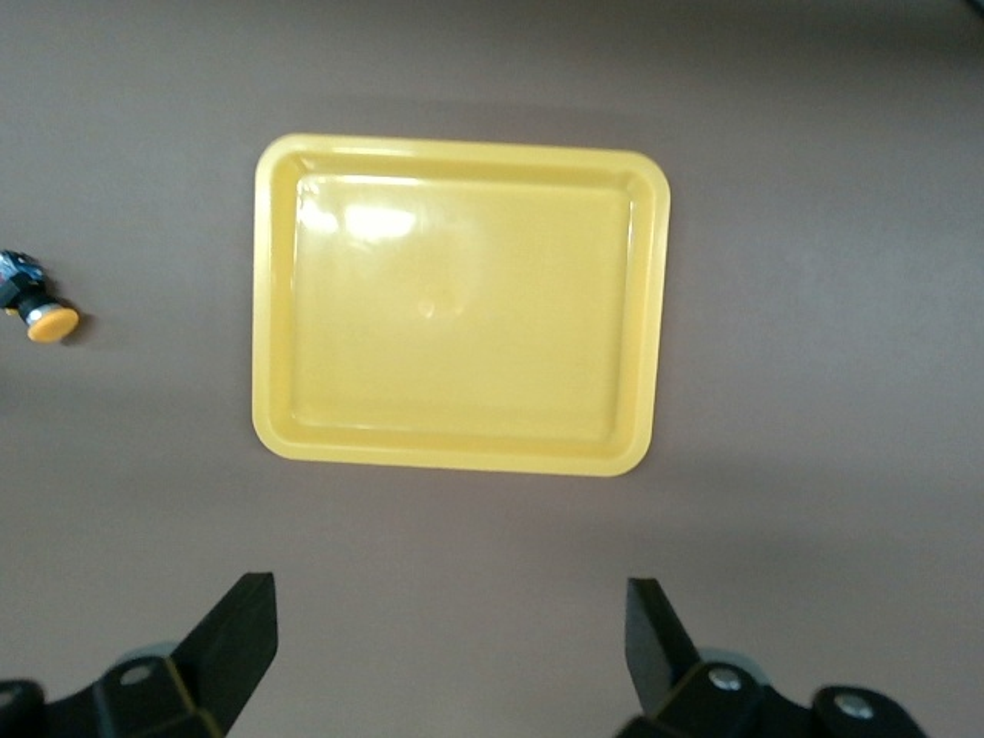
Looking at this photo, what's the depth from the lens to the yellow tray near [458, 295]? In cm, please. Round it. about 51 cm
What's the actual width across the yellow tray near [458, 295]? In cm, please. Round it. about 33 cm
